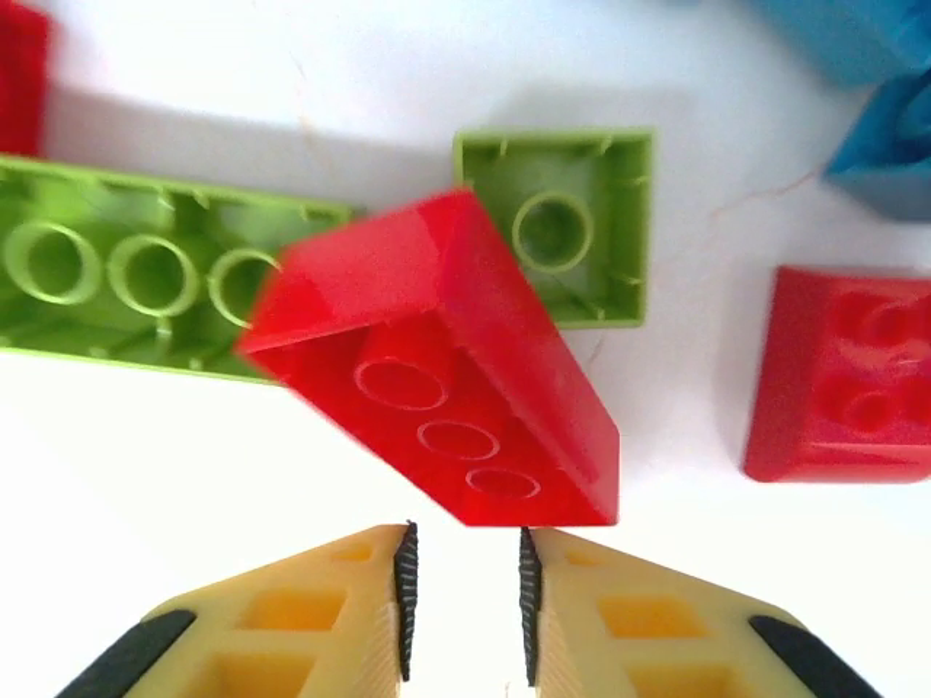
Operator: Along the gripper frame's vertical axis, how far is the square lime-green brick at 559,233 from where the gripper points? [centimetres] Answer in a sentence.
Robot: The TCP, moving up or down in the end effector's frame to center on the square lime-green brick at 559,233, needs to go 4 cm up.
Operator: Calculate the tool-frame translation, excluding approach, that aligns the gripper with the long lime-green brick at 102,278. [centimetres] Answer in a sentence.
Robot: The alignment correction needed for the long lime-green brick at 102,278 in the tool frame is 6 cm to the left and 4 cm up.
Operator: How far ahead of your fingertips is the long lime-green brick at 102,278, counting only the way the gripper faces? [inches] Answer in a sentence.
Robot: The forward offset of the long lime-green brick at 102,278 from the gripper's fingertips along the gripper's axis is 1 in.
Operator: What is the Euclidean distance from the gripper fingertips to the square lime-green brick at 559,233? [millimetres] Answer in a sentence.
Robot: Measured from the fingertips, the square lime-green brick at 559,233 is 61 mm away.
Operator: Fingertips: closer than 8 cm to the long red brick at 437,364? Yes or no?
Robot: Yes.
